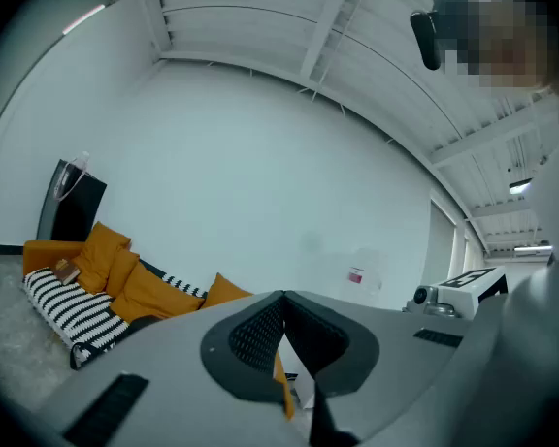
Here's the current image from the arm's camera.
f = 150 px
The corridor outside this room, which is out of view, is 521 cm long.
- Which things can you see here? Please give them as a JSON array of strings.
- ["sofa", "orange cushions", "black and white patterned blanket", "white wall", "ceiling beams", "ceiling lights", "black gripper jaws"]
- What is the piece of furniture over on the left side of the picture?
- A sofa
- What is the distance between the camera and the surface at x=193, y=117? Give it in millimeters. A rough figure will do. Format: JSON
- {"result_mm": 1021}
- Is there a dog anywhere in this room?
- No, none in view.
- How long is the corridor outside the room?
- 521 cm
